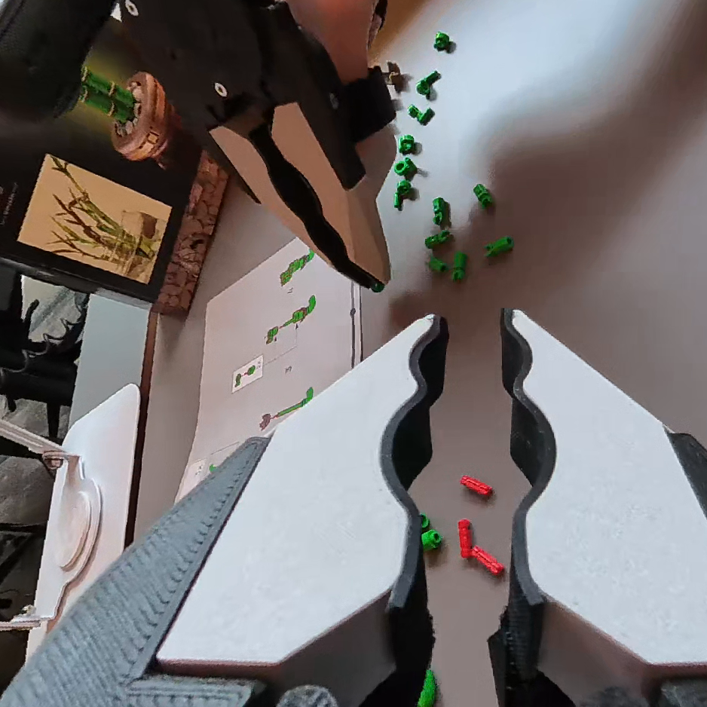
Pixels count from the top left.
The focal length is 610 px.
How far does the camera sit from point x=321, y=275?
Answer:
The z-distance from the camera to point x=321, y=275 is 39.4 cm.
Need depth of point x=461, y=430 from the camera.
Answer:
Point x=461, y=430 lies at roughly 26.8 cm from the camera.
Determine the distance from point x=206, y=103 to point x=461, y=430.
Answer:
Measured point to point, point x=206, y=103 and point x=461, y=430 are 18.0 cm apart.
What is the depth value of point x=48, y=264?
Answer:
Relative to the camera, point x=48, y=264 sits at a depth of 47.8 cm.
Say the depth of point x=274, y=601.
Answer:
The range from the camera to point x=274, y=601 is 7.3 cm.
